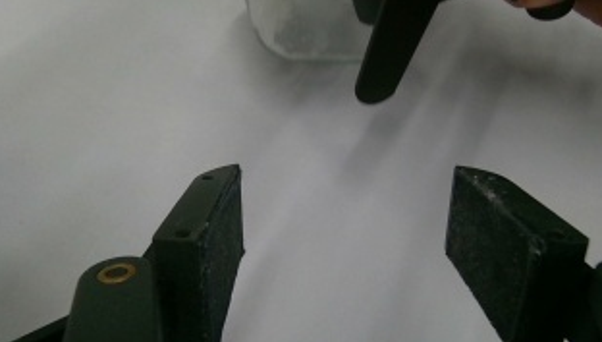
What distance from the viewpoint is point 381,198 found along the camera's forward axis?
0.197 m

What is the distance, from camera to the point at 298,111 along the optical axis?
8.06 inches

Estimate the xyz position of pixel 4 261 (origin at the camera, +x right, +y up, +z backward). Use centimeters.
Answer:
(-10.2, -3.1, -14.3)

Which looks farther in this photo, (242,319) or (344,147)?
(344,147)

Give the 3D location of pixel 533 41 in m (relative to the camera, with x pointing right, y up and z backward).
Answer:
(0.154, 0.085, -0.279)

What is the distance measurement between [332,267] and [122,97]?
11.6 cm

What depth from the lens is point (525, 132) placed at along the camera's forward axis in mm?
243

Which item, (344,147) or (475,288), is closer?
(475,288)

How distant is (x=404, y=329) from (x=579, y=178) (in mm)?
149

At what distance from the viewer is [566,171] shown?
239mm

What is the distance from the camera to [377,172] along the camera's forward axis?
0.664 feet

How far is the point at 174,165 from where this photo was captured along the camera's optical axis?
0.176 m

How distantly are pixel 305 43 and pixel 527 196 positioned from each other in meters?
0.148

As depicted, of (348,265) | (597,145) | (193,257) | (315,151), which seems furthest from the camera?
(597,145)

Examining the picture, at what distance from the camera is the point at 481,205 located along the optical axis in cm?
8.8

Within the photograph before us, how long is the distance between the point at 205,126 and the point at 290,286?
79 mm

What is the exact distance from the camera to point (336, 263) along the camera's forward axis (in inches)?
6.95

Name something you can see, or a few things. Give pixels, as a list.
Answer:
- container [301, 8]
